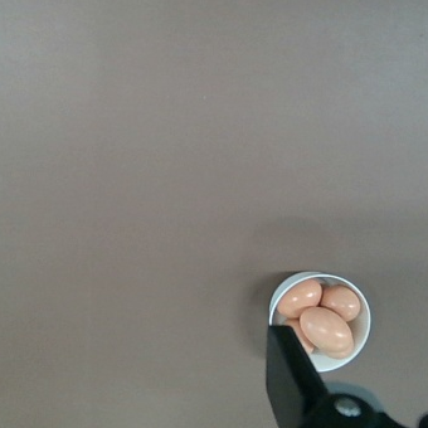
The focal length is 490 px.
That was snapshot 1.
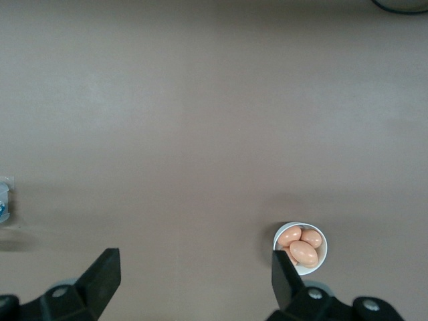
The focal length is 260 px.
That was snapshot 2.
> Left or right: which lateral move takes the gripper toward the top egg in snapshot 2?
right
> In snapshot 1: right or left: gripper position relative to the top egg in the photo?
left
